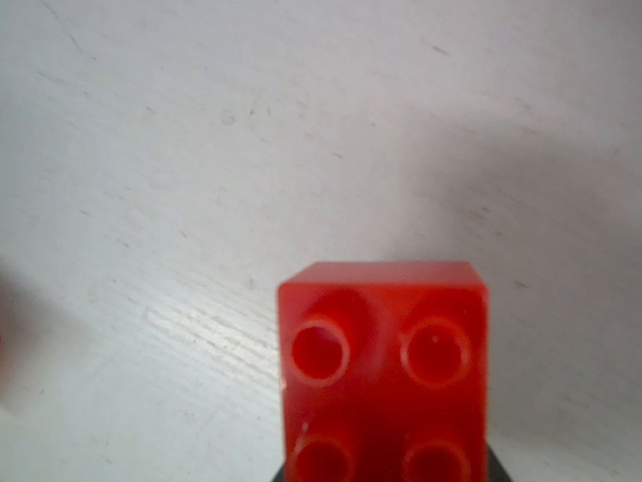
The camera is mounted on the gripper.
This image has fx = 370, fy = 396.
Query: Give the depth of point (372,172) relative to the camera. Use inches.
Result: Its depth is about 4.2 inches.
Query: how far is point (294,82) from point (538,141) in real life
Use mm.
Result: Roughly 71 millimeters.
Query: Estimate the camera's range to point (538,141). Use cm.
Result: About 9.4 centimeters.
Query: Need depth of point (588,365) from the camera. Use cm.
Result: Its depth is about 9.7 centimeters.
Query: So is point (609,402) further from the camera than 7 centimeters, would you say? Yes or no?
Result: yes
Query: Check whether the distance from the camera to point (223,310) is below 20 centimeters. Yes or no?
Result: yes
